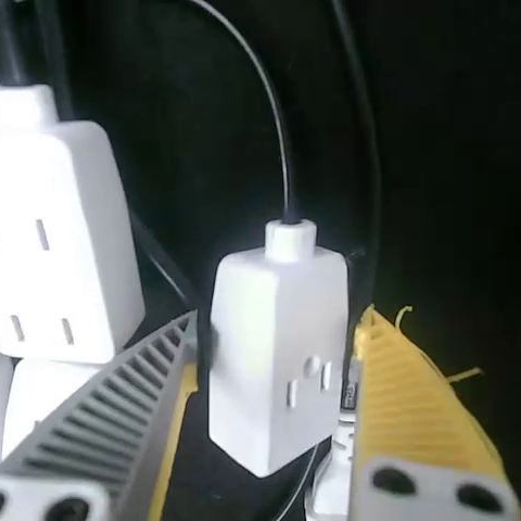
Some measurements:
The span of the white plug block at (280, 293) from edge to edge is 2.9 cm.
As the crow flies, the white plug block at (280, 293) to the white corded socket at (49, 249) is 4.6 cm.
The actual length of the white plug block at (280, 293) is close to 5.4 cm.
